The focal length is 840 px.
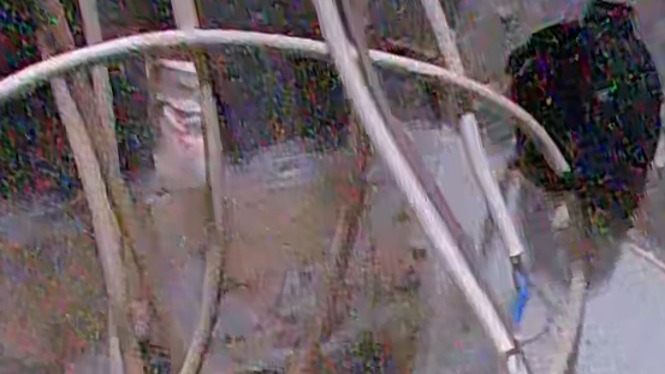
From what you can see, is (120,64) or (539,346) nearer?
(120,64)

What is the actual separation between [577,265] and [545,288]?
0.095ft

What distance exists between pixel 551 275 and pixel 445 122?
132 millimetres

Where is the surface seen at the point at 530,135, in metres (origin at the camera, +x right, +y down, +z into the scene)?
(0.113, -0.030, 0.479)

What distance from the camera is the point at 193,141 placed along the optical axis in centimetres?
38.1

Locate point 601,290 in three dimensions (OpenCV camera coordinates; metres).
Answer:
(0.165, 0.063, 0.513)

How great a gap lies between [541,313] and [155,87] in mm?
312

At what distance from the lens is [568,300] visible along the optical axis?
0.54 meters

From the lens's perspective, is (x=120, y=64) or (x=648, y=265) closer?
(x=120, y=64)

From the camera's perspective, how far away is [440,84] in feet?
1.47

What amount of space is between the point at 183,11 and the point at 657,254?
290 mm

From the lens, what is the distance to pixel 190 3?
14.45 inches

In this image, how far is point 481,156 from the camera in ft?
1.69

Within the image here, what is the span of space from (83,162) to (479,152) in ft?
0.77

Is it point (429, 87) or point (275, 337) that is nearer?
point (429, 87)

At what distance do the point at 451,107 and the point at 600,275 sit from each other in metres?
0.15

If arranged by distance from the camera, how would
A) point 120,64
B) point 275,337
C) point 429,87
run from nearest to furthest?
1. point 120,64
2. point 429,87
3. point 275,337

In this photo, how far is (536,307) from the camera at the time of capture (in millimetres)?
552

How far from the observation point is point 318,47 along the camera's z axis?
1.293 feet

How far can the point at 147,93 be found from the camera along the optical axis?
368 mm

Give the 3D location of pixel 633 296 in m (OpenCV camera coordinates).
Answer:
(0.176, 0.064, 0.490)

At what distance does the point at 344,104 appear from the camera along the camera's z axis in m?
0.42

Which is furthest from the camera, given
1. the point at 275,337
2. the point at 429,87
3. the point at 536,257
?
the point at 275,337
